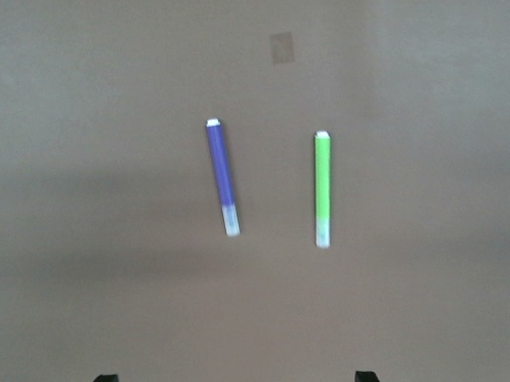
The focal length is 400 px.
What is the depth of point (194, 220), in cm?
47.1
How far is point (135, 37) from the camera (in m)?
0.416
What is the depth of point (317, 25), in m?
0.413
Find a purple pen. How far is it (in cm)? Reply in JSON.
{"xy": [214, 129], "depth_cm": 43.4}
